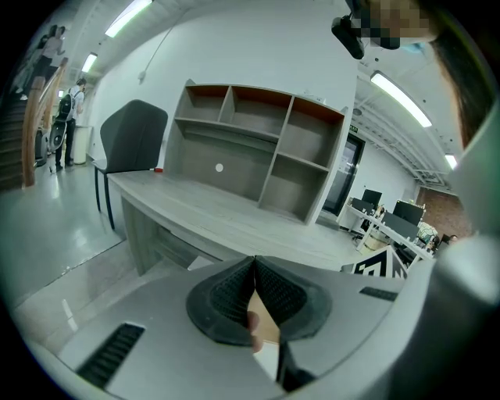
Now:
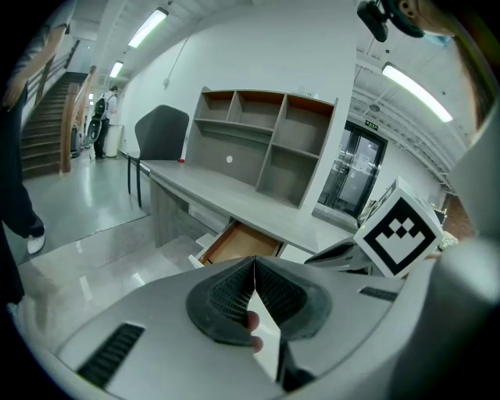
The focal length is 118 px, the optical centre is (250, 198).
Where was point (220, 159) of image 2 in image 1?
[208, 168]
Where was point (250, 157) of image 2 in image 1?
[245, 166]
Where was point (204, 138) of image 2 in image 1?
[186, 142]
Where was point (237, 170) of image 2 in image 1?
[229, 181]
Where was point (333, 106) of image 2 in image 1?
[343, 115]
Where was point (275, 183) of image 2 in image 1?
[276, 195]
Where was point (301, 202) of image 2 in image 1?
[309, 217]
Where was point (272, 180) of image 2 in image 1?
[272, 192]
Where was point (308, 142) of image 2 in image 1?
[314, 151]
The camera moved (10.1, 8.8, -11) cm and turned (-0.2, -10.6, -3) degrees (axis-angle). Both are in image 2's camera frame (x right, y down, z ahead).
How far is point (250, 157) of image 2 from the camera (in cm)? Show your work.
In image 1: (245, 166)
Lens distortion: small
With the camera's turn undone = (245, 166) rotated by (0.2, 10.6, 3) degrees = (269, 166)
Parallax in x = 269 - 250 = 19 px
Pixels from centre = 269 - 250 = 19 px
Depth = (focal length × move right - pixels from centre × move ahead) / parallax = (118 × 10.1 - 19 × (-11)) / 19 = (1191.8 - (-209)) / 19 = 1400.8 / 19 = 73.7 cm
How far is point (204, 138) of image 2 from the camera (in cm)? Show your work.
In image 1: (186, 142)
Lens distortion: too large to triangulate
Estimated depth ≈ 84.9 cm
